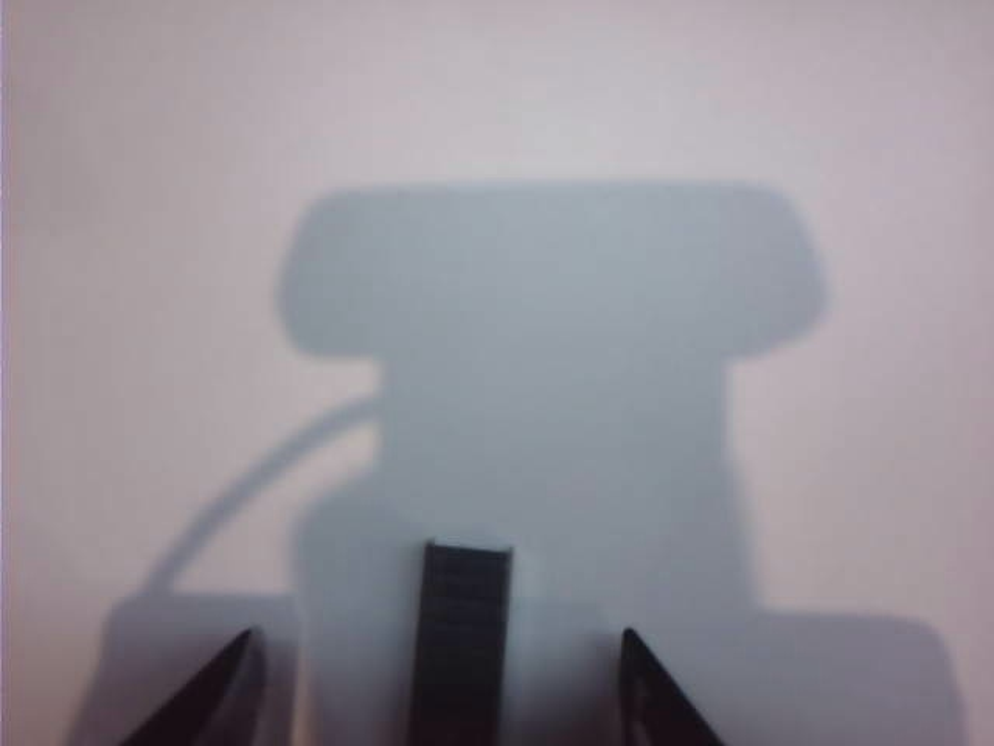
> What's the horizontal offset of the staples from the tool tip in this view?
0.1 inches right
